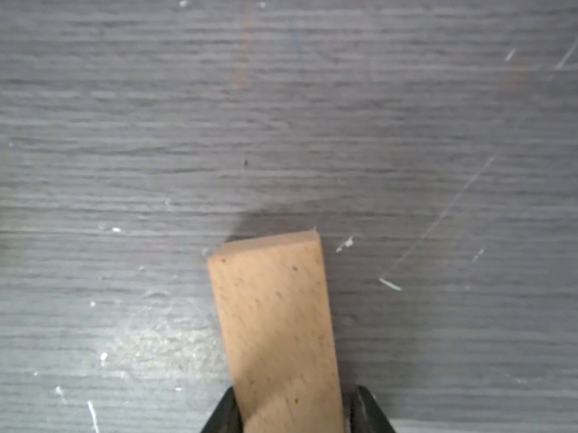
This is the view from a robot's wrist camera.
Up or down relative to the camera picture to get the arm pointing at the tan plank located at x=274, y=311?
up
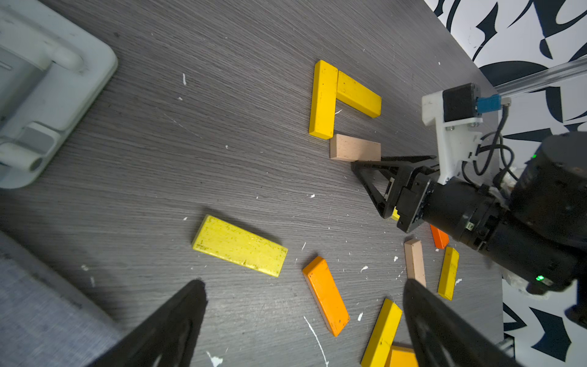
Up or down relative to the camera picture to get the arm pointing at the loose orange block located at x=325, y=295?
down
